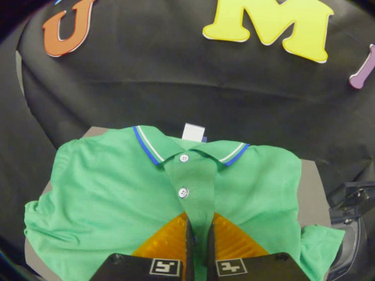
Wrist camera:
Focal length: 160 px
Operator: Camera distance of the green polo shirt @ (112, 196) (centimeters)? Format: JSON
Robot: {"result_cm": 14.4}
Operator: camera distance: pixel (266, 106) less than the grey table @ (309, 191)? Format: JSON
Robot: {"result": false}
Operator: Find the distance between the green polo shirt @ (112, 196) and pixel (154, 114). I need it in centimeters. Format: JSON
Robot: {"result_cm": 47.1}
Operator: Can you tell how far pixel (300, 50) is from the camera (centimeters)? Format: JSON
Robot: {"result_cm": 29.7}
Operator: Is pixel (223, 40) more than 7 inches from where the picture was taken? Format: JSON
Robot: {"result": true}
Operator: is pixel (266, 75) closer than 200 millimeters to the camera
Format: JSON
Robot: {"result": false}
